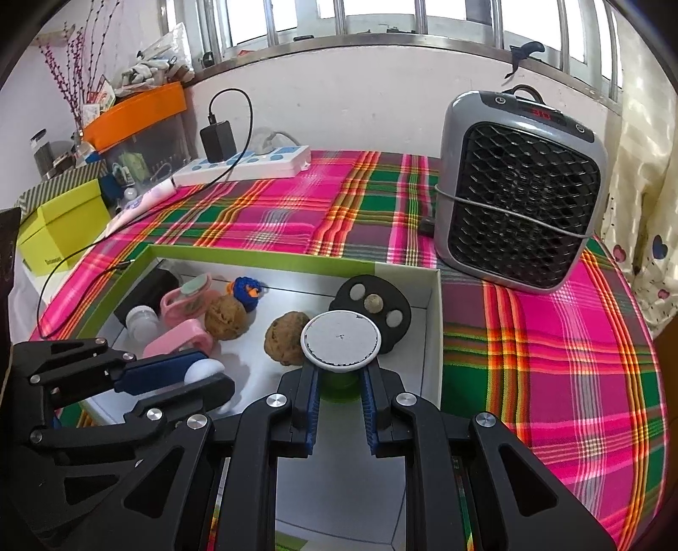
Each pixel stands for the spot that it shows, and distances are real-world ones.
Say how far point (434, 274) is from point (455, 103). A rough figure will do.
Approximately 11 centimetres
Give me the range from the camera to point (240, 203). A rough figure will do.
Approximately 30 centimetres
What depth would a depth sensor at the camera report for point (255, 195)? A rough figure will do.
Approximately 30 centimetres
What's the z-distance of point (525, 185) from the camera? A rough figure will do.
Approximately 11 centimetres
